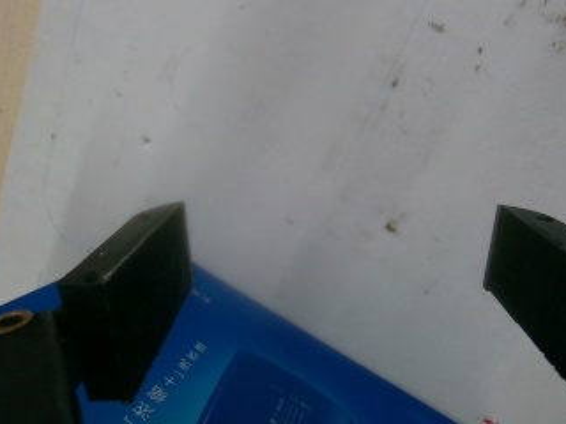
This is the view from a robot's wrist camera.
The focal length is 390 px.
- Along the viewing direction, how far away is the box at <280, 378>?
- It's about 189mm away.
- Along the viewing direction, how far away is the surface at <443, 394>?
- It's about 224mm away.
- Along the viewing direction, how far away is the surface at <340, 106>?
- It's about 202mm away.
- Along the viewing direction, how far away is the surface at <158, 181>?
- It's about 243mm away.
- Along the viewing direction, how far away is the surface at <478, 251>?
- It's about 200mm away.
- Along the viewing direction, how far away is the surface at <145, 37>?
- It's about 224mm away.
